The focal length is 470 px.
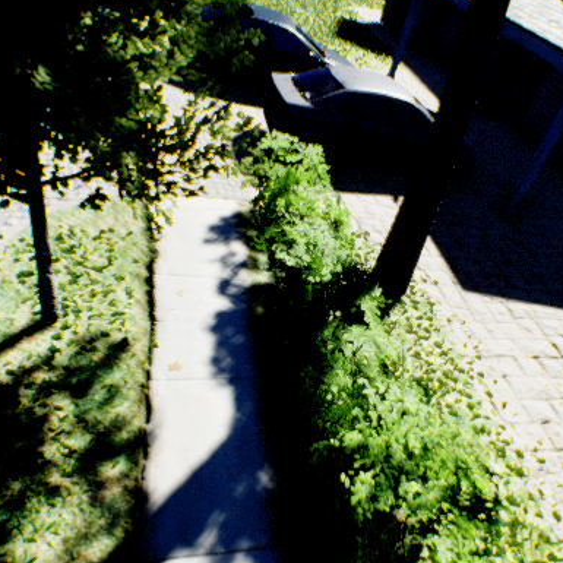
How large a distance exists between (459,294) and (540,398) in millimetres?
2103

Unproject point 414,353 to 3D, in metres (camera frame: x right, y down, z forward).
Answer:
(1.82, 0.99, 6.11)

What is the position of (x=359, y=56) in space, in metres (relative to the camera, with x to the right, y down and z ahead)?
(3.04, -8.48, 18.09)

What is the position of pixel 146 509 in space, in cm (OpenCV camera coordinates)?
(-110, 191, 393)

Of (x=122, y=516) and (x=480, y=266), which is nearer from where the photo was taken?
(x=122, y=516)

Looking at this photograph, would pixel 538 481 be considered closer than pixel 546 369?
Yes

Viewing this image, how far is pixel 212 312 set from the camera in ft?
19.2

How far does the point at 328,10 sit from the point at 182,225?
68.0 ft

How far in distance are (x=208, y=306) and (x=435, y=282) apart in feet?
12.4

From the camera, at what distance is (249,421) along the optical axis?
4.75 m

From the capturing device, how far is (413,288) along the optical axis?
7255mm

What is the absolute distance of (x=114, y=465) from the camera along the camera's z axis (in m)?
4.14

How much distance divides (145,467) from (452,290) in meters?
5.38

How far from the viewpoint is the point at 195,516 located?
3.95 meters

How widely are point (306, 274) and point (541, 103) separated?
45.4 feet

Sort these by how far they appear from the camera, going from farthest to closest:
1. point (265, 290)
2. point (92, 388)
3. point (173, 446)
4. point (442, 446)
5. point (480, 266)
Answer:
1. point (480, 266)
2. point (265, 290)
3. point (92, 388)
4. point (173, 446)
5. point (442, 446)

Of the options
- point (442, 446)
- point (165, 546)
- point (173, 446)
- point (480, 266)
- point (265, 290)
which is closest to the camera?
point (442, 446)

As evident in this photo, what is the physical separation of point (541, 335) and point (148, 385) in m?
5.88

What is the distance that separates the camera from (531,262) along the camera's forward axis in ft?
28.7

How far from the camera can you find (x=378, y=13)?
26.7m

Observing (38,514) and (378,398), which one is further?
(38,514)

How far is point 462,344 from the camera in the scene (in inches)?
254

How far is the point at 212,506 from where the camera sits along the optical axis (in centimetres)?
403
